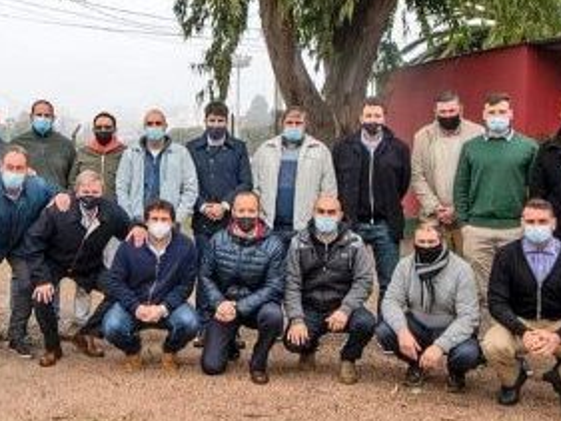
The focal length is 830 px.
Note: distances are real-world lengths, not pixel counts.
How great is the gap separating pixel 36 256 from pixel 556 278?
3.43 metres

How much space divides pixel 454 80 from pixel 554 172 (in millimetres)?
8599

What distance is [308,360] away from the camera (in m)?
5.84

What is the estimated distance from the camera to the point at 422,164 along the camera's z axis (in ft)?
21.3

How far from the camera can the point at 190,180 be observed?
628 centimetres

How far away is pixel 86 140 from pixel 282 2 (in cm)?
375

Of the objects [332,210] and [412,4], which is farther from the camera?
[412,4]

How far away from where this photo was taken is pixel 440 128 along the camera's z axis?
6.41m

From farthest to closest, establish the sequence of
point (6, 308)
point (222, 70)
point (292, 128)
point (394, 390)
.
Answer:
point (222, 70), point (6, 308), point (292, 128), point (394, 390)

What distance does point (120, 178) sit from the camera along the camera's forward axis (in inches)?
248

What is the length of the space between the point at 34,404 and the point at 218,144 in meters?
2.62

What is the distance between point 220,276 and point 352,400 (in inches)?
49.0

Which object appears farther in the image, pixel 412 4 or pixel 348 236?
pixel 412 4

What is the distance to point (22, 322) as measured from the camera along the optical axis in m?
5.92

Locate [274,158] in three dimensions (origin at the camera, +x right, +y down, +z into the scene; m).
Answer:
(-0.05, -0.40, 6.37)

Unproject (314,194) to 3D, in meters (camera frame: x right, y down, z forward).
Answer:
(0.24, -0.12, 6.23)

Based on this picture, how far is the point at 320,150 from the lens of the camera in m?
6.30

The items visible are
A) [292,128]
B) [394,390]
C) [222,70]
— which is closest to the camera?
[394,390]

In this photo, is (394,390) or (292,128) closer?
(394,390)

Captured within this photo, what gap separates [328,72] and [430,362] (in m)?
6.22

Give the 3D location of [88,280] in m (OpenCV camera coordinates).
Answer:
(-1.41, 0.52, 5.99)

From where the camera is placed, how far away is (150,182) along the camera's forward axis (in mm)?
6285

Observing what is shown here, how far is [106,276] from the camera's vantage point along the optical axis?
5.72 metres
